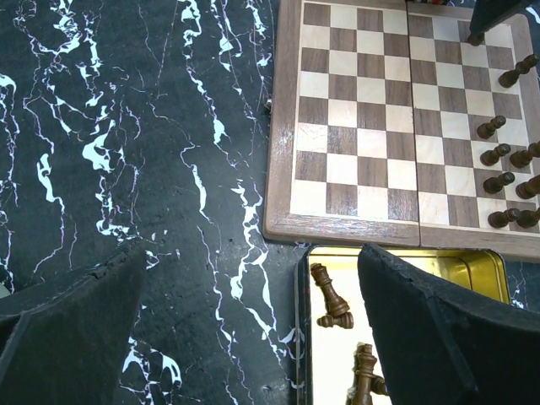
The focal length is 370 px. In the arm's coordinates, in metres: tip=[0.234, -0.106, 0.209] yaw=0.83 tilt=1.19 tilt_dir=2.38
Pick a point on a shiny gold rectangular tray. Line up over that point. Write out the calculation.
Shiny gold rectangular tray: pixel (467, 266)
Where the gripper would land: (239, 290)
Offset right in the image ≈ 0.213 m
Offset up in the image ≈ 0.022 m
Image right, in the arm's axes = (cos(yaw), sin(yaw)) = (cos(0.83), sin(0.83)) = (0.675, 0.738)
Image up, in the arm's axes = (-sin(yaw), cos(yaw)) = (-0.738, 0.675)
Move = offset right × image right + offset up × image up = 0.213 × (0.675, 0.738) + 0.022 × (-0.738, 0.675) = (0.128, 0.172) m
Target = tip + move = (0.234, -0.106) + (0.128, 0.172) = (0.362, 0.066) m
Length of the move = √(0.128² + 0.172²) = 0.214 m
Lined up before the move (within 0.02 m)? 0.214 ≥ 0.02, so no
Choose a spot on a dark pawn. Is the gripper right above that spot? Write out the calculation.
Dark pawn: pixel (510, 76)
Where the gripper would land: (239, 290)
Offset right in the image ≈ 0.281 m
Offset up in the image ≈ 0.219 m
Image right, in the arm's axes = (cos(yaw), sin(yaw)) = (cos(0.83), sin(0.83)) = (0.675, 0.738)
Image up, in the arm's axes = (-sin(yaw), cos(yaw)) = (-0.738, 0.675)
Move = offset right × image right + offset up × image up = 0.281 × (0.675, 0.738) + 0.219 × (-0.738, 0.675) = (0.028, 0.355) m
Target = tip + move = (0.234, -0.106) + (0.028, 0.355) = (0.262, 0.249) m
Length of the move = √(0.028² + 0.355²) = 0.356 m
Lined up (within 0.02 m)? 0.356 ≥ 0.02, so no
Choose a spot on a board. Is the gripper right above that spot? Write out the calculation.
Board: pixel (378, 173)
Where the gripper would land: (239, 290)
Offset right in the image ≈ 0.131 m
Offset up in the image ≈ 0.109 m
Image right, in the arm's axes = (cos(yaw), sin(yaw)) = (cos(0.83), sin(0.83)) = (0.675, 0.738)
Image up, in the arm's axes = (-sin(yaw), cos(yaw)) = (-0.738, 0.675)
Move = offset right × image right + offset up × image up = 0.131 × (0.675, 0.738) + 0.109 × (-0.738, 0.675) = (0.008, 0.170) m
Target = tip + move = (0.234, -0.106) + (0.008, 0.170) = (0.242, 0.064) m
Length of the move = √(0.008² + 0.170²) = 0.170 m
Lined up (within 0.02 m)? 0.170 ≥ 0.02, so no
